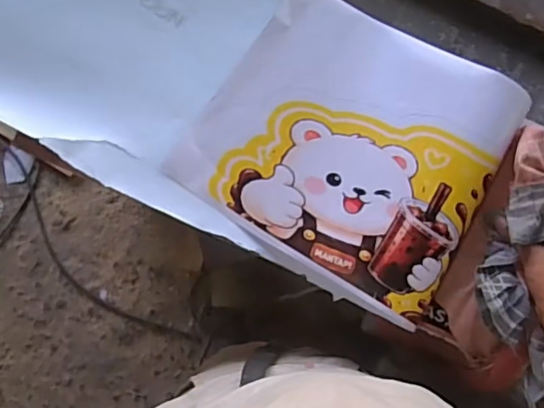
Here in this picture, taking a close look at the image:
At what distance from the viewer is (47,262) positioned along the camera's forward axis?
159.8cm

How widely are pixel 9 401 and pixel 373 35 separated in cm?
138.2

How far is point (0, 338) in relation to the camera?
5.181 feet

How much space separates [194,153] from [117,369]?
1118 millimetres

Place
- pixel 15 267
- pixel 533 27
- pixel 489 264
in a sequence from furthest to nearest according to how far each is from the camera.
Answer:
pixel 15 267, pixel 533 27, pixel 489 264

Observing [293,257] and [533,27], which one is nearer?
[293,257]

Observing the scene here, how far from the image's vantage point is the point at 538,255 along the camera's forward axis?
539 millimetres

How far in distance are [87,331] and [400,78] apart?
123.6 centimetres

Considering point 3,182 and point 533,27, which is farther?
point 3,182

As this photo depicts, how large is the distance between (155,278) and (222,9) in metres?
1.055

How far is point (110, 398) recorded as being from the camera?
1.542 m

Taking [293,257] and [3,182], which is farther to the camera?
[3,182]

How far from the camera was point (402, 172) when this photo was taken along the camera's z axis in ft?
1.909

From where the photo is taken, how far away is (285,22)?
62.6 cm

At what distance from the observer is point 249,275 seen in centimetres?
149.7

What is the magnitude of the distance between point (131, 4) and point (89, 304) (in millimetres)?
1133

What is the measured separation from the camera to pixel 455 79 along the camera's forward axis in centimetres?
59.0

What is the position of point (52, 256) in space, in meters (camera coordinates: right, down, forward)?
(-0.580, 0.141, 1.594)

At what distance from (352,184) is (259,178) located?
10.0 centimetres

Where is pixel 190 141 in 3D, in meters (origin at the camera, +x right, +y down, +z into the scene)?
(-0.082, -0.065, 0.601)

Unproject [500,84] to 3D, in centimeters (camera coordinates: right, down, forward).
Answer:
(24.1, -12.6, 57.7)

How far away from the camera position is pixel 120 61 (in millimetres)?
595

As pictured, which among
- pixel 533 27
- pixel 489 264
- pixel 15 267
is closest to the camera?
pixel 489 264
